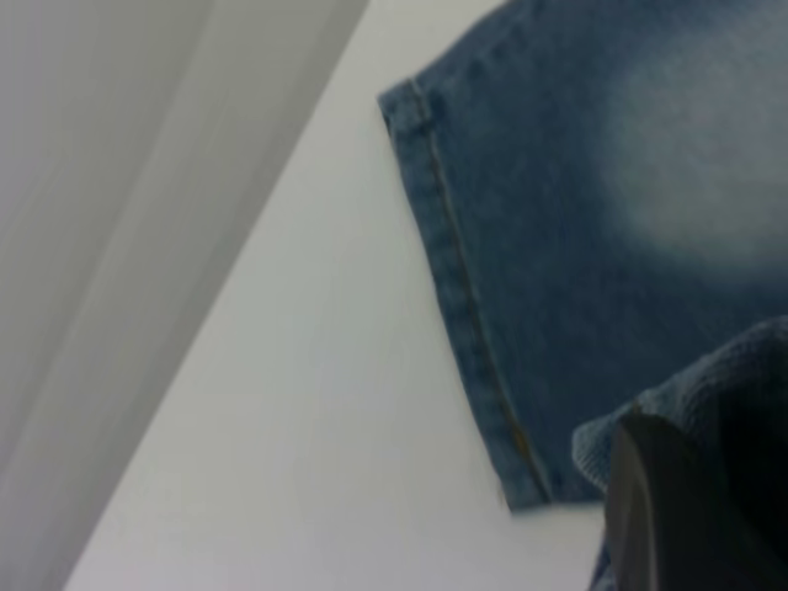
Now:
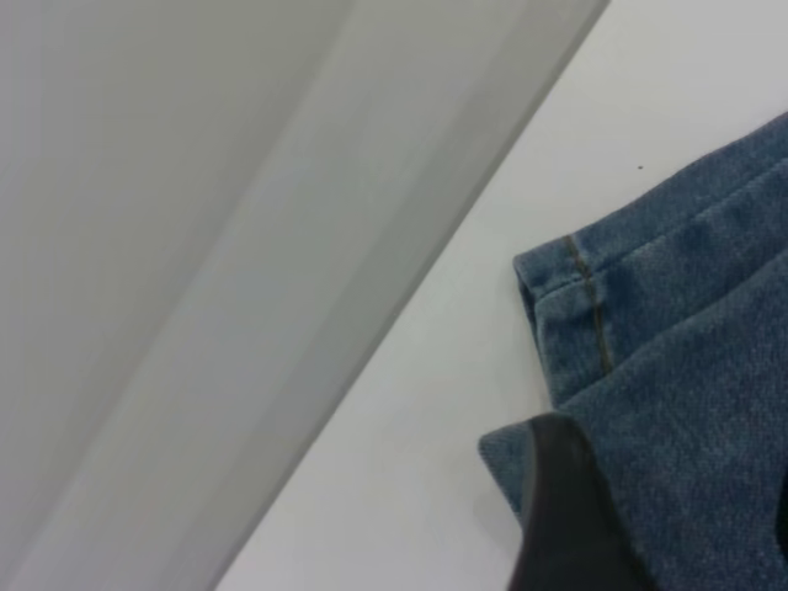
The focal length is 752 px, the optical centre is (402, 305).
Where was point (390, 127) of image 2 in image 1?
[289, 17]
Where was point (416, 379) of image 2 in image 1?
[323, 185]
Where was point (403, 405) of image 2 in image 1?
[316, 202]
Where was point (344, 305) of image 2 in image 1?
[273, 146]
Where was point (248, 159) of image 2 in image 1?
[193, 50]
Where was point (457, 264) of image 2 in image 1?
[341, 106]
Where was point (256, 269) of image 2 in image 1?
[211, 128]
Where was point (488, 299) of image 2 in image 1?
[361, 127]
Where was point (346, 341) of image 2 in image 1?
[278, 170]
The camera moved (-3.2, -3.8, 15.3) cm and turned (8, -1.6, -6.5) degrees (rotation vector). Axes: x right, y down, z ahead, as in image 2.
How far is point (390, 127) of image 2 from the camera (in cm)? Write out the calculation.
In image 1: (289, 17)
Lens distortion: small
Without the rotation = (289, 17) rotated by (-8, 1.6, 6.5) degrees = (341, 123)
Disparity in x = 341 - 390 = -49 px
Pixels from centre = 341 - 402 = -61 px
Depth = (focal length × move right - pixels from centre × move ahead) / disparity = (752 × (-3.2) - (-61) × 15.3) / (-49) = (-2406.4 - (-933.3)) / (-49) = -1473.1 / (-49) = 30.1 cm
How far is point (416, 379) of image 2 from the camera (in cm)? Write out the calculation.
In image 1: (323, 185)
Lens distortion: small
Without the rotation = (323, 185) rotated by (-8, 1.6, 6.5) degrees = (353, 284)
Disparity in y = 284 - 379 = -95 px
Pixels from centre = 284 - 305 = -21 px
Depth = (focal length × move down - pixels from centre × move ahead) / disparity = (752 × (-3.8) - (-21) × 15.3) / (-95) = (-2857.6 - (-321.3)) / (-95) = -2536.3 / (-95) = 26.7 cm
